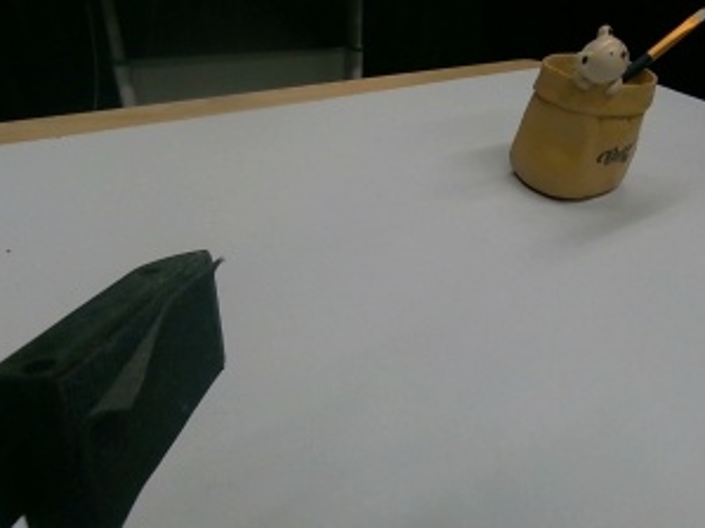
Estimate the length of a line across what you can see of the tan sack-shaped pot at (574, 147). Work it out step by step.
Real size ≈ 7.4 cm
Opposite edges: (527, 110), (635, 145)
Apparent size = √((635 − 527)² + (145 − 110)²) = 114 px
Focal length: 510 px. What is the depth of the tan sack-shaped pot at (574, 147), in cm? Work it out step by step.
Distance = focal length × real size / apparent size = 510 × 7.4 / 114 = 33.1 cm
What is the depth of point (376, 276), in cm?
25.9
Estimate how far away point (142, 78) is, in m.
1.55
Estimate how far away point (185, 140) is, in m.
0.37
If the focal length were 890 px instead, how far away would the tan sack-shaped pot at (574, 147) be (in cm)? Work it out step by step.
Distance = focal length × real size / apparent size = 890 × 7.4 / 114 = 57.8 cm
